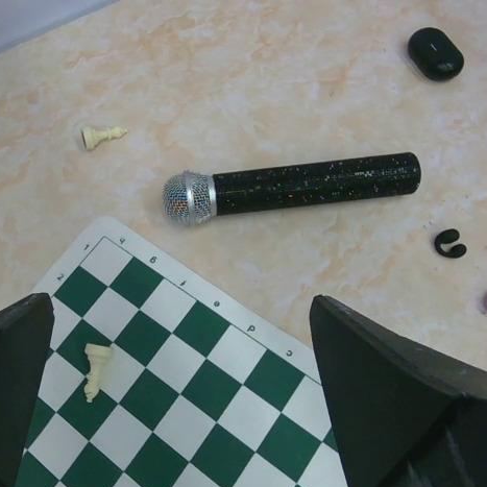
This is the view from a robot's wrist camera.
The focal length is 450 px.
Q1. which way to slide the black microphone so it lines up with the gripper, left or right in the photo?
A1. left

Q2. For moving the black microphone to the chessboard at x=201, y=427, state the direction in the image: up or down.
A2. down

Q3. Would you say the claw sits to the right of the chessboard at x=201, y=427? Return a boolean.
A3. False

